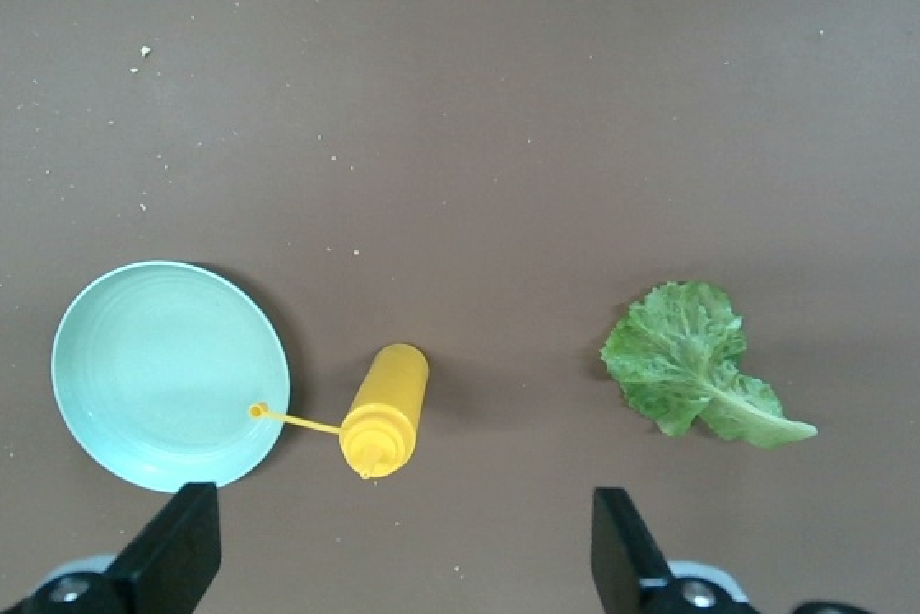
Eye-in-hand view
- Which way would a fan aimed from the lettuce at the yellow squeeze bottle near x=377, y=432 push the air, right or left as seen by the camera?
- Left
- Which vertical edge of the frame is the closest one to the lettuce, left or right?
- Right
